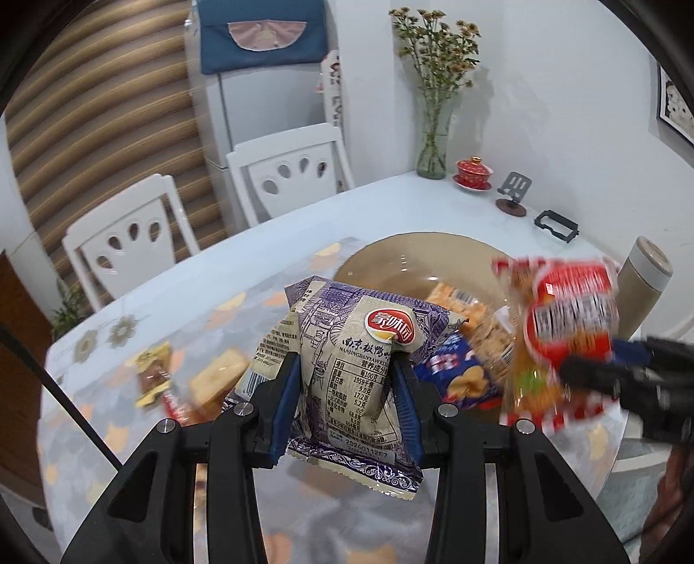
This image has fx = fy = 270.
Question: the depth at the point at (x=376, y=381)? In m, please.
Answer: 0.097

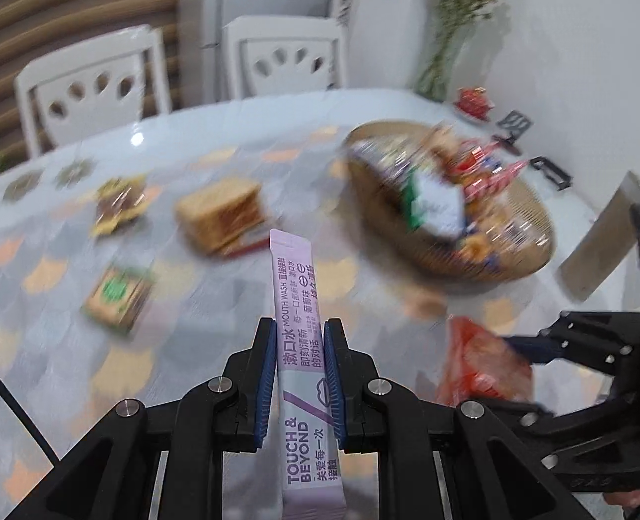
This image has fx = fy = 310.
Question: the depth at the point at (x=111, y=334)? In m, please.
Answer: 0.202

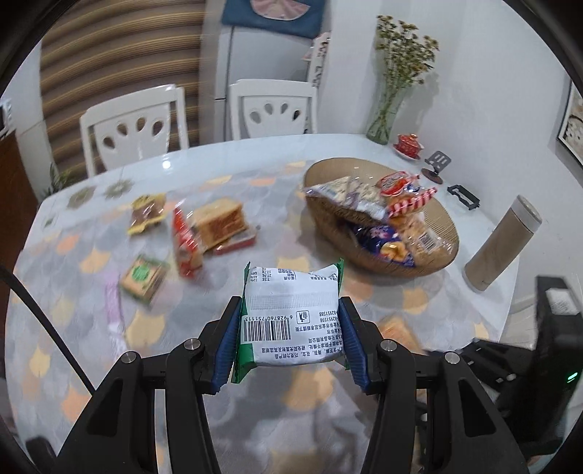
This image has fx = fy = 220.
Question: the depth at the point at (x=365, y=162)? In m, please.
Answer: 0.403

